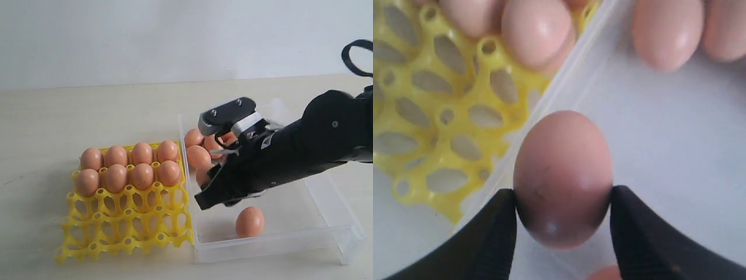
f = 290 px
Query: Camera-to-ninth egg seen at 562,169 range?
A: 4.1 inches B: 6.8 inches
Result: A: 4.1 inches
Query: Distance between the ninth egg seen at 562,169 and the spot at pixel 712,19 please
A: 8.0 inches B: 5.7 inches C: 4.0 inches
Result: B: 5.7 inches
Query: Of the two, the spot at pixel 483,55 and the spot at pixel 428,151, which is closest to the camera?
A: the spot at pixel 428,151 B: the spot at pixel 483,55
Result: B: the spot at pixel 483,55
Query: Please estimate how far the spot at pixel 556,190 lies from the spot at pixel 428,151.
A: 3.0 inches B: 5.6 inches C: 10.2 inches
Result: B: 5.6 inches
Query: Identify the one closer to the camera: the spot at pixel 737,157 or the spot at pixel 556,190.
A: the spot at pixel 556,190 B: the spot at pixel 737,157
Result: A: the spot at pixel 556,190
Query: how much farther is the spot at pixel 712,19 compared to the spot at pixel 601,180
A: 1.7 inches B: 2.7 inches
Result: B: 2.7 inches
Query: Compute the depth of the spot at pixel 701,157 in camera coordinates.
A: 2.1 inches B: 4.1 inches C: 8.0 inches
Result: C: 8.0 inches
